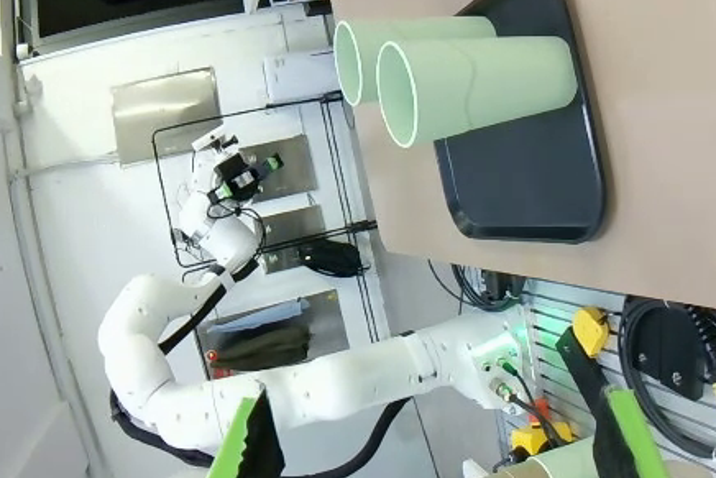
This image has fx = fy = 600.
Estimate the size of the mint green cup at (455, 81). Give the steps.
Physical size ≈ 16.8 cm
Edges: (380, 98), (569, 56)
Size in the image = √((569 - 380)² + (98 - 56)²) = 194 px
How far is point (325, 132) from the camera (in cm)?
437.9
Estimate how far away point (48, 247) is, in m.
3.716
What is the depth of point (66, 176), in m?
3.774
